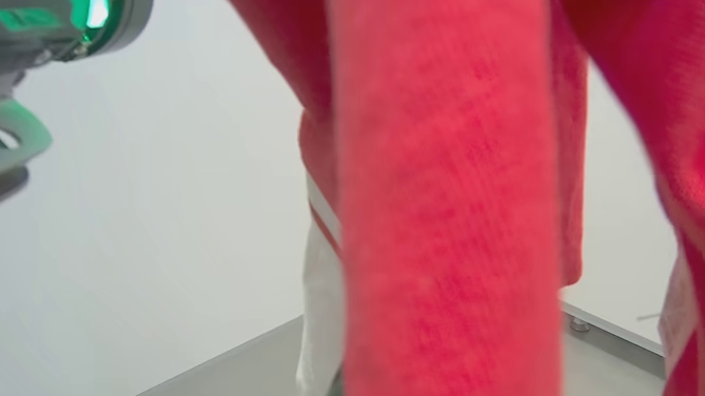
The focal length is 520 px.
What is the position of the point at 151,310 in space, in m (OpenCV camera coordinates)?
(-0.309, 0.175, 0.812)

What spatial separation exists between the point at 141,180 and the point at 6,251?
0.601 ft

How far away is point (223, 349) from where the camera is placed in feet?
3.031

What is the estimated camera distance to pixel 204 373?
92.8 centimetres

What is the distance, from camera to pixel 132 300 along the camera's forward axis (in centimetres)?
78.8

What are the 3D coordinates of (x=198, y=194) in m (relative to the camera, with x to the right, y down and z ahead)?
(-0.230, -0.003, 0.805)

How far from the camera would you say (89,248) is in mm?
731

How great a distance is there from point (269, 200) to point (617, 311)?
62.8 centimetres

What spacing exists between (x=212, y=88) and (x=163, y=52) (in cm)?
8.1

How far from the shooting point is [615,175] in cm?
79.2

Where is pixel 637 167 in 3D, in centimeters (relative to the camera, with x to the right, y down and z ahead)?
(43.7, -4.7, 76.5)

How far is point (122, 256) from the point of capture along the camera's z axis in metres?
0.762

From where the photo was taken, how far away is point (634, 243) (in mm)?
795

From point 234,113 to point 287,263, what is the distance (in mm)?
290

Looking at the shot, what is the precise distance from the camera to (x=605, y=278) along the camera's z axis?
0.849 meters

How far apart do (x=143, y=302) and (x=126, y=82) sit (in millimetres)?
323

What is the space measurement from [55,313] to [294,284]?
38.4cm

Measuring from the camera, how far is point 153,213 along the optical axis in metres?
0.771
